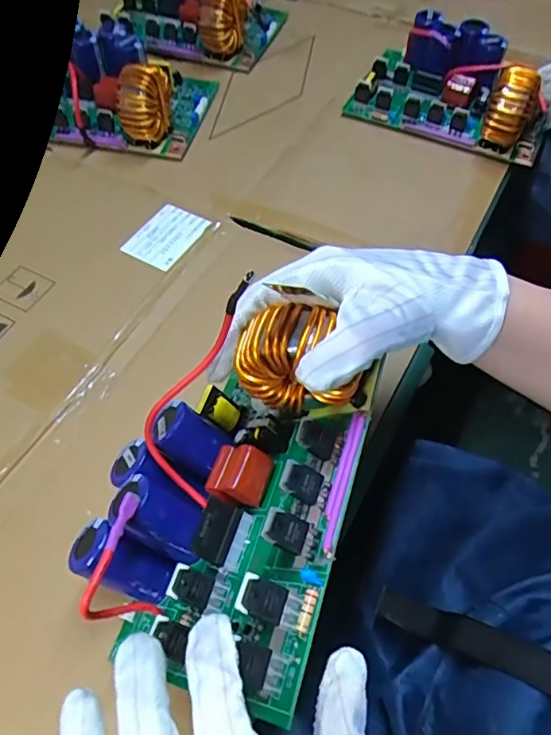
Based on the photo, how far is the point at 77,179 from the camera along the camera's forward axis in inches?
20.36

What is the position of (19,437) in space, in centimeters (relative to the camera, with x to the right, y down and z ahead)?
(-17.6, 4.8, 37.3)

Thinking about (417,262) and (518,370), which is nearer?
(417,262)

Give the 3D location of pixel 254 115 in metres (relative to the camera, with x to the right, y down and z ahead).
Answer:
(-0.022, -0.268, 0.577)

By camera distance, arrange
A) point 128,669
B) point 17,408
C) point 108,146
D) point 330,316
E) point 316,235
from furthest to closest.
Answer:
point 108,146 > point 316,235 > point 17,408 > point 330,316 > point 128,669

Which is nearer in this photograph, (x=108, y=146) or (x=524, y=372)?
(x=524, y=372)

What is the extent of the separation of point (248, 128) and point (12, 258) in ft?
0.89

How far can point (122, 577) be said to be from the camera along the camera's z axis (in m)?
0.29

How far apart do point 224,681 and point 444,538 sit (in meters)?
0.31

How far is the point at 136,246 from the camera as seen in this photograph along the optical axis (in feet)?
1.54

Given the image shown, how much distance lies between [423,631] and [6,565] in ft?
0.97

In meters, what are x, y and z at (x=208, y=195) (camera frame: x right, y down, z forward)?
(-0.062, -0.161, 0.506)

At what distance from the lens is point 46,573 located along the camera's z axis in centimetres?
32.3

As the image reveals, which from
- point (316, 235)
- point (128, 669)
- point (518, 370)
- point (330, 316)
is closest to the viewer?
point (128, 669)

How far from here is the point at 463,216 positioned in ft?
1.71

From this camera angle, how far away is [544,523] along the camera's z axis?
0.45m

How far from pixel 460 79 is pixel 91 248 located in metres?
0.40

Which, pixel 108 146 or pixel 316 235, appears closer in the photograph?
pixel 316 235

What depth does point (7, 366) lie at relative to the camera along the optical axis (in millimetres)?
405

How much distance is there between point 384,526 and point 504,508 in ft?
0.35

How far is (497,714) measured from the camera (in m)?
0.32

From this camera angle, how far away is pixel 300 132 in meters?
0.55

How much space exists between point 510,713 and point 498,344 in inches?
8.61
